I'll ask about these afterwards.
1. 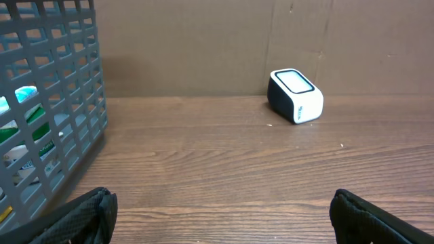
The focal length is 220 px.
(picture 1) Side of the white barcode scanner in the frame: right.
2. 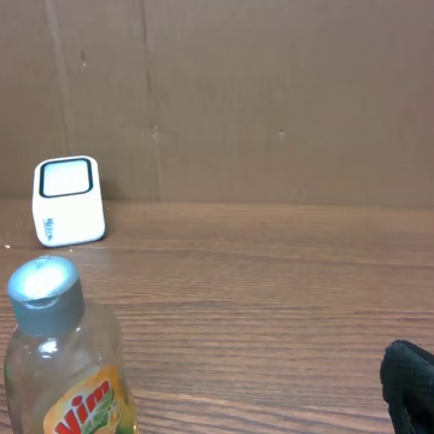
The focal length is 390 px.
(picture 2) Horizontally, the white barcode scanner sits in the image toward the left.
